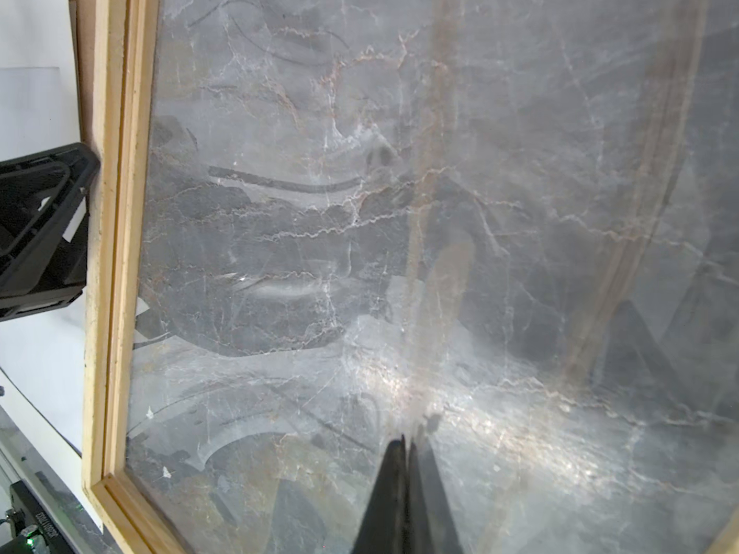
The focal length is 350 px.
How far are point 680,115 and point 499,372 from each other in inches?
3.36

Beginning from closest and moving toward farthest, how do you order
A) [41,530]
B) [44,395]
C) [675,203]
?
1. [675,203]
2. [44,395]
3. [41,530]

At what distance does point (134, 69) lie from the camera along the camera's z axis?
0.676 ft

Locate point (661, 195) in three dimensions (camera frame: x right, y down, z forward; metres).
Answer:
(0.077, -0.020, 0.085)

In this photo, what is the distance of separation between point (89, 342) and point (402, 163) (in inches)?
10.07

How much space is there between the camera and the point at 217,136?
18.4 centimetres

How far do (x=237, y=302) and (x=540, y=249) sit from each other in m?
0.15

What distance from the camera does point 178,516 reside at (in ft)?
0.88

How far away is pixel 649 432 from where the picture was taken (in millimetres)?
95

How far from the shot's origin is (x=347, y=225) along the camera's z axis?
0.478ft

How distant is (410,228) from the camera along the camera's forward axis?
0.425 ft

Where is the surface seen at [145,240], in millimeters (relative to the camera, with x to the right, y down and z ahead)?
(-140, -23, 240)

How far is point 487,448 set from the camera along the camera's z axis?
4.95 inches

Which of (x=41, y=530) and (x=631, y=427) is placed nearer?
(x=631, y=427)

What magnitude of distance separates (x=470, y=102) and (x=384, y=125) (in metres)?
0.03

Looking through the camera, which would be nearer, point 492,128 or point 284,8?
point 492,128

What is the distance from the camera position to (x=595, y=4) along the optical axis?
0.09 metres

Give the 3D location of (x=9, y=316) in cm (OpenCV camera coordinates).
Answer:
(-20.5, 2.0, 22.9)

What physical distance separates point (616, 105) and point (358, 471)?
0.532 ft

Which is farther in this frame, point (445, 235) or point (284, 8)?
point (284, 8)

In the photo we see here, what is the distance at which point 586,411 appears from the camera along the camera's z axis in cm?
10.4

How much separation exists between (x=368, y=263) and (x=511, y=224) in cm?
5.8

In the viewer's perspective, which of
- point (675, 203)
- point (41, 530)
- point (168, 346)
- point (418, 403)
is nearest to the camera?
point (675, 203)
